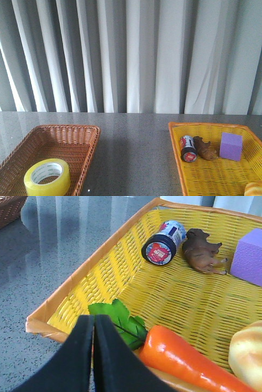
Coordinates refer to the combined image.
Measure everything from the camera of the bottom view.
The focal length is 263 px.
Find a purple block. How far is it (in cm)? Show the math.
Pixel: (253, 258)
Endpoints: (248, 233), (248, 281)
Size in pixels = 281 − 233 = 48 px
Actual size ≈ 6.9 cm
Depth = focal length × actual size ÷ size in pixels = 263 × 6.9 ÷ 48 = 37.8 cm
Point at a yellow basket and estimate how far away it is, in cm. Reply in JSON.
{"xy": [84, 271], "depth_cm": 29.3}
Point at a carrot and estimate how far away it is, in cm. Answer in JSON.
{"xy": [191, 363], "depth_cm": 21.9}
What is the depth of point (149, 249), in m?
0.405
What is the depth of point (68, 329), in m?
0.258
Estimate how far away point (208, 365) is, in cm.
22.1
